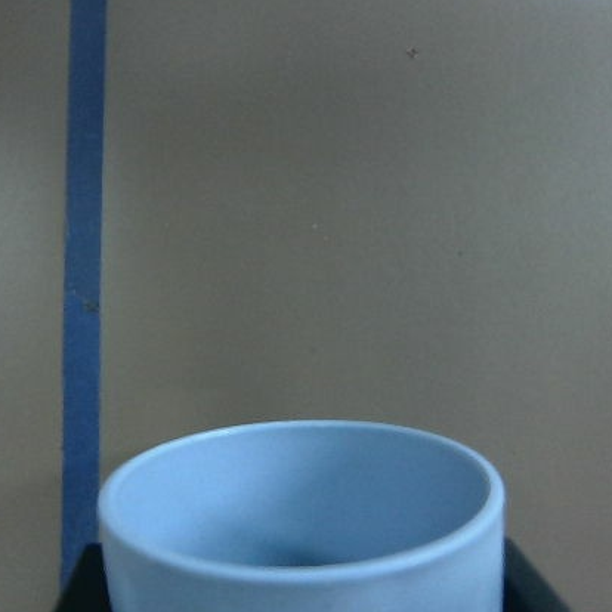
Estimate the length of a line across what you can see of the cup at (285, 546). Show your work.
True span ≈ 7.8 cm
Opposite edges: (104, 546), (501, 546)
Apparent span = 501 - 104 = 397 px
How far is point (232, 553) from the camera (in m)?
0.169
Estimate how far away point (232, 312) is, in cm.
18.8
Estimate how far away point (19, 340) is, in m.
0.183
